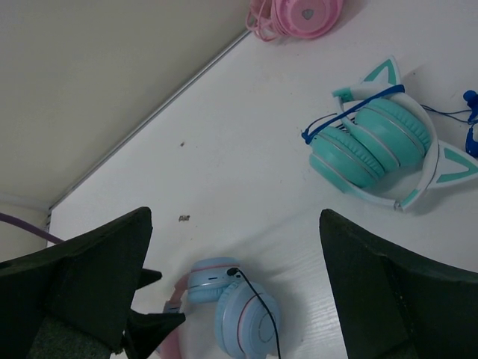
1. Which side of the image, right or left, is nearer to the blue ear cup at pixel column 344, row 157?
right
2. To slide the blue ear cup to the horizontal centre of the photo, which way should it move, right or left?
left
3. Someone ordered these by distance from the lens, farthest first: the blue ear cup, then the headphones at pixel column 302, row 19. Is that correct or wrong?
wrong
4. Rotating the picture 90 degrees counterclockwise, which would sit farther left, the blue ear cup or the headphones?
the headphones
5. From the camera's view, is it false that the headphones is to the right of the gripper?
no
